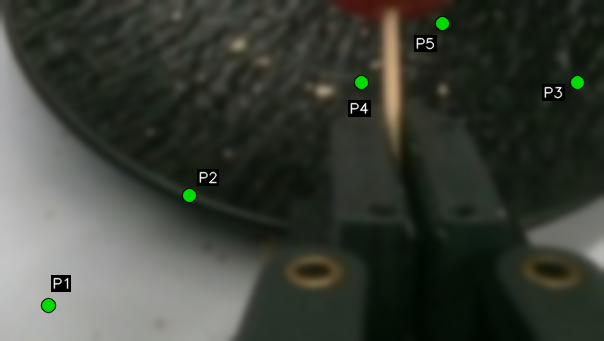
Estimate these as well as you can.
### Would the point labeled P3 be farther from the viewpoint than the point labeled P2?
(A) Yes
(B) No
(A)

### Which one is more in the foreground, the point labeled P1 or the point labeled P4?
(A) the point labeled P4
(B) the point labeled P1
(B)

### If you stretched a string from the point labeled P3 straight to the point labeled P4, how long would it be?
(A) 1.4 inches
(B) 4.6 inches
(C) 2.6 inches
(C)

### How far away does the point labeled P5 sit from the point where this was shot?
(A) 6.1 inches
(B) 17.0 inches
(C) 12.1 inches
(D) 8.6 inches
(D)

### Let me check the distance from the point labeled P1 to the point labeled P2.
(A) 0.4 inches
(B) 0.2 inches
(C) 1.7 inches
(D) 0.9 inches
(C)

